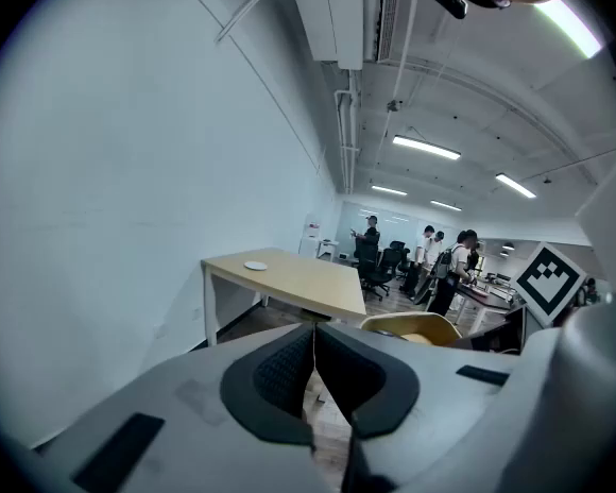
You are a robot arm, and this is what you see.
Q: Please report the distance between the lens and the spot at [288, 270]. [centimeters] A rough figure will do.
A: 111
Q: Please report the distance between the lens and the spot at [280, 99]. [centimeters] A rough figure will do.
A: 114
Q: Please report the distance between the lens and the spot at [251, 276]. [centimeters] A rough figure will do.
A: 86
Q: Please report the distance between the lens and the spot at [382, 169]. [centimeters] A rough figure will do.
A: 444
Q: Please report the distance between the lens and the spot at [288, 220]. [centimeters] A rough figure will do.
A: 204
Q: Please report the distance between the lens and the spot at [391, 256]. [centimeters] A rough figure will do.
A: 275
